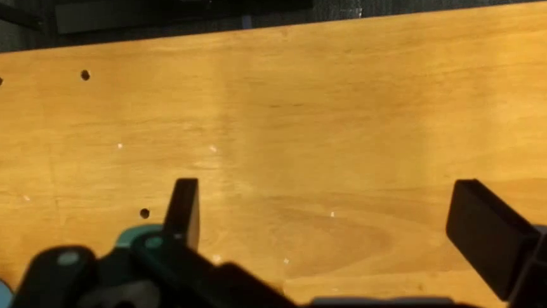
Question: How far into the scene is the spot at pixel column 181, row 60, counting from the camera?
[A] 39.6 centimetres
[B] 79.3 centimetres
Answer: [A] 39.6 centimetres

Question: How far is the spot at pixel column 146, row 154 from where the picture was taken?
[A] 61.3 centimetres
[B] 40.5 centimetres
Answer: [B] 40.5 centimetres

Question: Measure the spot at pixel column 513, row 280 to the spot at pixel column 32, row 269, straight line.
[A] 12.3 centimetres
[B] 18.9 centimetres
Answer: [A] 12.3 centimetres

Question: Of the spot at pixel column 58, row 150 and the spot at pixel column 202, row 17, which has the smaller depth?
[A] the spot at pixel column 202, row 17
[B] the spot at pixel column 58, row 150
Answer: [B] the spot at pixel column 58, row 150

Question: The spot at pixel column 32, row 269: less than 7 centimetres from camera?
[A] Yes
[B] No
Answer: [B] No

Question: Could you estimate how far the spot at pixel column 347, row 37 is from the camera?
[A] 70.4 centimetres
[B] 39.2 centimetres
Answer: [B] 39.2 centimetres

